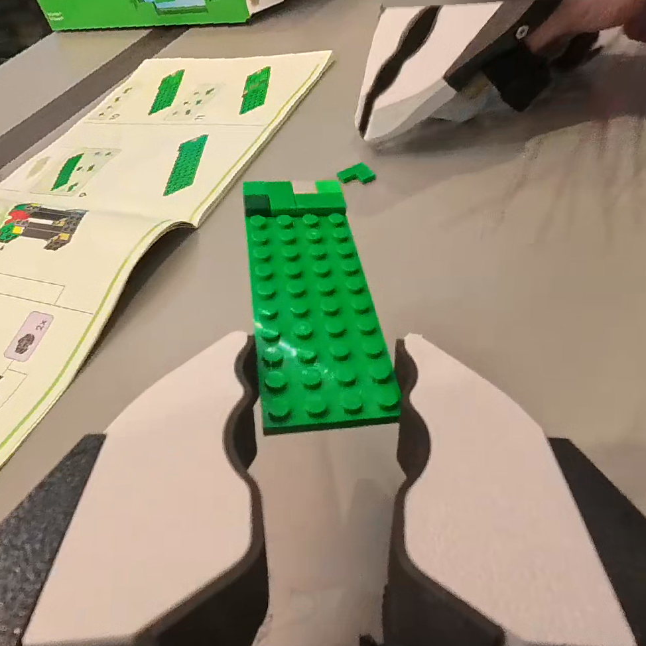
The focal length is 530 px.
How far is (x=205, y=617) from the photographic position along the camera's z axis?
63 millimetres

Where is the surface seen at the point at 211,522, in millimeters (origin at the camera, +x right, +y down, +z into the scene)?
(-16, 29, 74)

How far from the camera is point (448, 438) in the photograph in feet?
0.301

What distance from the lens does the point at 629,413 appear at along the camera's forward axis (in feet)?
0.570

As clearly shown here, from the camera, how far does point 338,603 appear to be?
0.490ft

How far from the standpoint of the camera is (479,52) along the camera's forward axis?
0.259 metres

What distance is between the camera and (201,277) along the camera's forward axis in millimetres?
270

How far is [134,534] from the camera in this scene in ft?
0.237

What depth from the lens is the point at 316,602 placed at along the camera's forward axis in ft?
0.495

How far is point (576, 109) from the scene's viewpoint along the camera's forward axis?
1.005ft
